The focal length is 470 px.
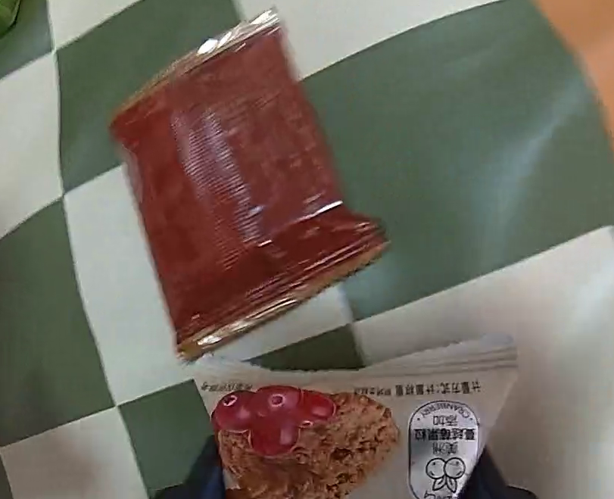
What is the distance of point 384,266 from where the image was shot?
127 millimetres

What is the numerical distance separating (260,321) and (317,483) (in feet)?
0.17

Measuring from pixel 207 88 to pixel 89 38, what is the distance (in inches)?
2.90

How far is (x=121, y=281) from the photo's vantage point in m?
0.15

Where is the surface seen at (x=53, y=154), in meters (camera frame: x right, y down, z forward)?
(-0.101, -0.041, 0.166)

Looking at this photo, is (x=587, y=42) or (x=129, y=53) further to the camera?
(x=129, y=53)

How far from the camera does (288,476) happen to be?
0.09 metres

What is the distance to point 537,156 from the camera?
12.3cm

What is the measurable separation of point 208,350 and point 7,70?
17.7cm

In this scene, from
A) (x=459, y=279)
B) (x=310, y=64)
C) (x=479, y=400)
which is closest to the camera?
(x=479, y=400)

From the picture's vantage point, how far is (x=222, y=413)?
100mm

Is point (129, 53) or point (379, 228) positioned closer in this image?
point (379, 228)

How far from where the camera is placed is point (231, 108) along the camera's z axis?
0.15m

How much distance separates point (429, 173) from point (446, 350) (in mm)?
55

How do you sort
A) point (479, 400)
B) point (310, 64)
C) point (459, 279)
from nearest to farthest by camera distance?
1. point (479, 400)
2. point (459, 279)
3. point (310, 64)

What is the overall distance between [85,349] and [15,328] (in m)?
0.04

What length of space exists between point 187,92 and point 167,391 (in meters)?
0.10

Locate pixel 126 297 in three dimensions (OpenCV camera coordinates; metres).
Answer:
(-0.061, 0.015, 0.150)

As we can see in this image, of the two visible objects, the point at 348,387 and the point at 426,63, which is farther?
the point at 426,63

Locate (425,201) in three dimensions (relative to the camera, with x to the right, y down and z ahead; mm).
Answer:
(33, -14, 129)

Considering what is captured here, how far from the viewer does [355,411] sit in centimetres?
9.4

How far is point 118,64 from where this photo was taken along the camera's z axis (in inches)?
6.53

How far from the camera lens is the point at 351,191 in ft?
0.44
